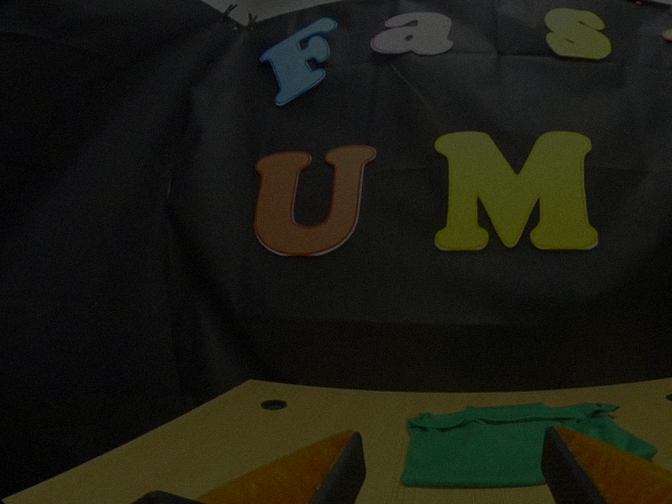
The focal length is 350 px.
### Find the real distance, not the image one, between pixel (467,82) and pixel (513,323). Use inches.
Around 26.1 inches.

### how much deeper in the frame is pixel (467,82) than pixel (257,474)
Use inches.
Around 24.5 inches.

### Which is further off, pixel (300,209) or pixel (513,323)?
Pixel (300,209).

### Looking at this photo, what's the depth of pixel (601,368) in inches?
Around 21.4 inches.

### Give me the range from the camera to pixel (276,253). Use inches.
Around 32.6 inches.

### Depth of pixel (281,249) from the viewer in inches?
Around 32.4 inches.

